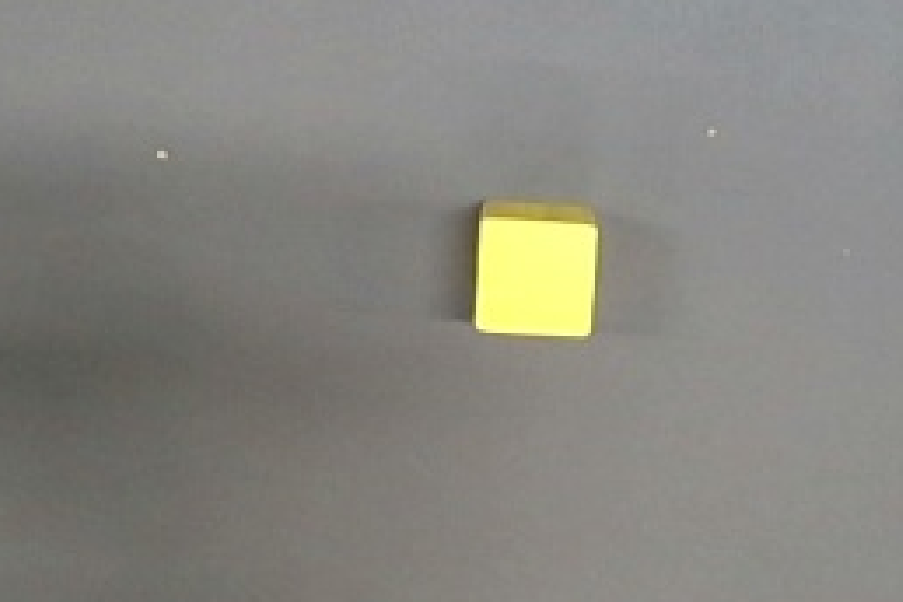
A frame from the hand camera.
Hey, how wide's the small bright yellow cube?
Answer:
Roughly 4.9cm.
